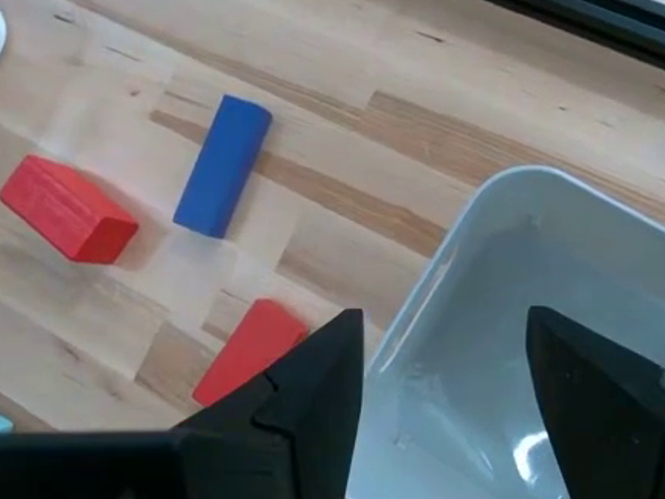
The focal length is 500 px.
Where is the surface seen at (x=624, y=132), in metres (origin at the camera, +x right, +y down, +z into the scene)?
(0.151, -0.061, 0.237)

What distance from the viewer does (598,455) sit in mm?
70

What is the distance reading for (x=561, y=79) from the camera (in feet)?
0.815

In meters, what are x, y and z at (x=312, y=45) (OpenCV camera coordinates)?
(-0.011, -0.117, 0.288)

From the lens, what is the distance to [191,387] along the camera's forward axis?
0.285 metres

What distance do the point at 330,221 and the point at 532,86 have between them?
0.130 meters

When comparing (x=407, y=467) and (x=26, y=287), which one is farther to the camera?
(x=26, y=287)

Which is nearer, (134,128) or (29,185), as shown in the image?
(29,185)

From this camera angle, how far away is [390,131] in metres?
0.271

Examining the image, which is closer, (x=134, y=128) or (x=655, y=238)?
(x=655, y=238)

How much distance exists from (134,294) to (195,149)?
8.9 cm

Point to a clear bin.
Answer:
(641, 318)

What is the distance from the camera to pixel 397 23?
276mm

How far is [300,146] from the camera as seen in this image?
0.930 ft

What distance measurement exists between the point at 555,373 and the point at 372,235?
186 millimetres

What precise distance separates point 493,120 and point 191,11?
0.193 m

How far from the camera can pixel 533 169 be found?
165 millimetres

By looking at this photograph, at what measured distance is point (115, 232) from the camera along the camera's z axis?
11.46 inches
